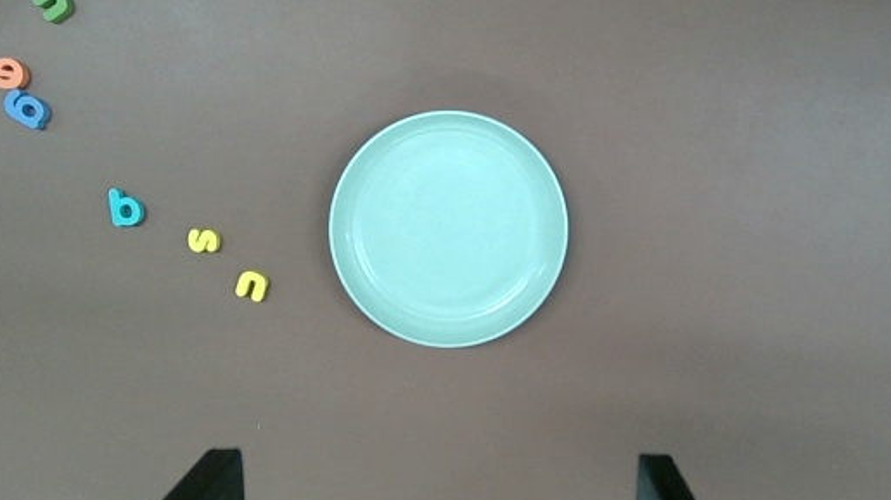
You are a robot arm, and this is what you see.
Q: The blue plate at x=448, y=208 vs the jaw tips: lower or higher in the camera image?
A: higher
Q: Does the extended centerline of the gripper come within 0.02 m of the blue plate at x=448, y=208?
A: no
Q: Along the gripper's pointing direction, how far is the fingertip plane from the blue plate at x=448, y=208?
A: 0.418 m
